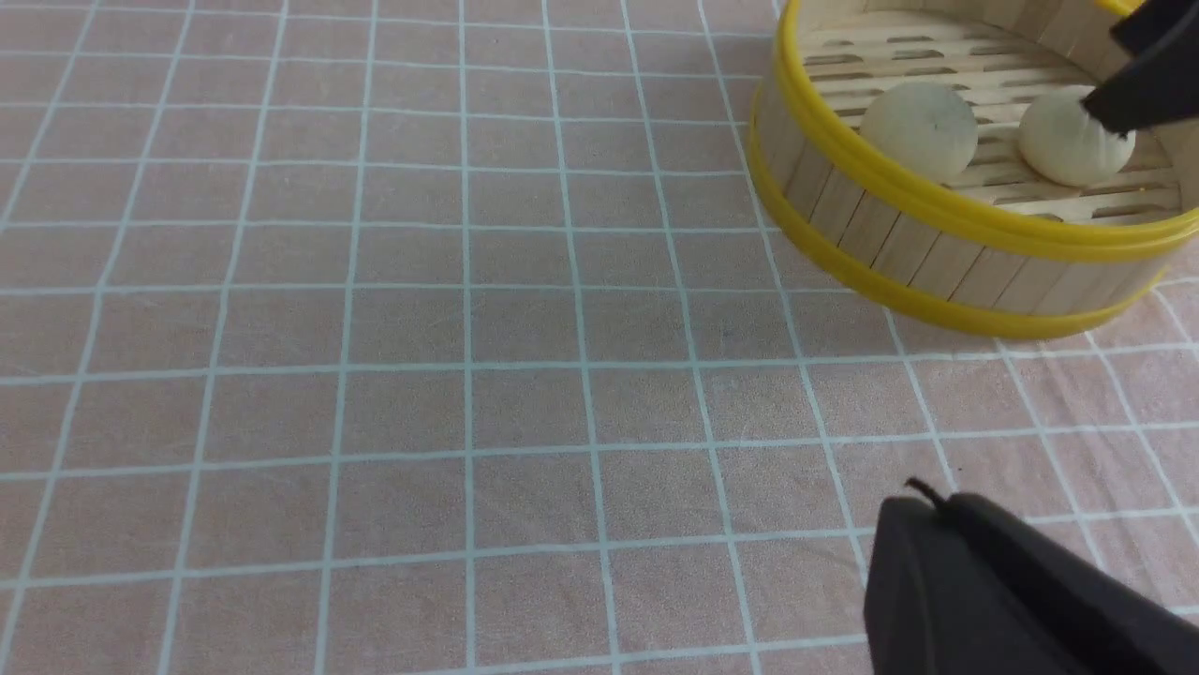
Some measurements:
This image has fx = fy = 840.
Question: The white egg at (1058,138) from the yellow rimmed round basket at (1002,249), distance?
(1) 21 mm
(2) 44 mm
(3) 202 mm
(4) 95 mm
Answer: (4)

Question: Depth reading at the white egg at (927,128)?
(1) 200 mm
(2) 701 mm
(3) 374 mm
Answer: (3)

